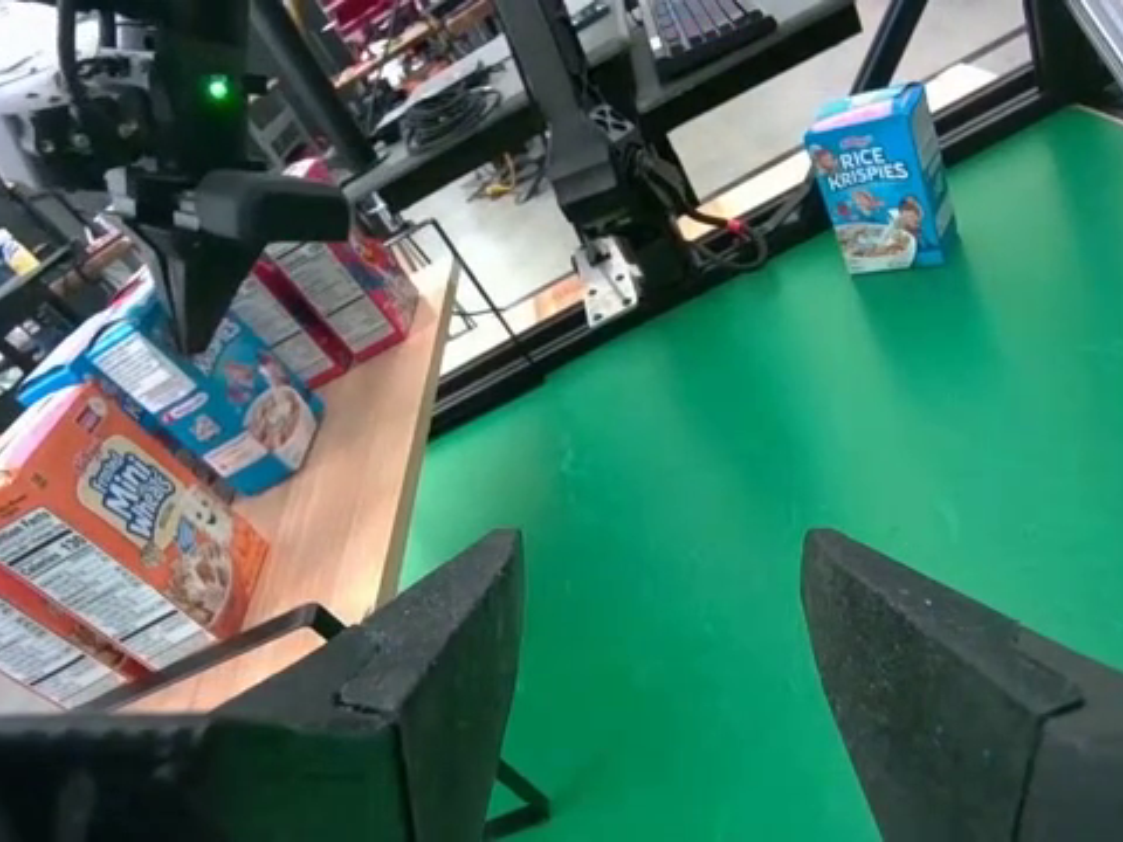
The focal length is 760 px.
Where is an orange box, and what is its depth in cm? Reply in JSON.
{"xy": [78, 504], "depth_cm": 30.8}
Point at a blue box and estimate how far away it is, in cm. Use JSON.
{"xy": [223, 398], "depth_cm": 42.4}
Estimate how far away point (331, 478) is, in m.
0.432
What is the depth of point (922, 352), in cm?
49.0
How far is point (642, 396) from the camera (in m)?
0.609
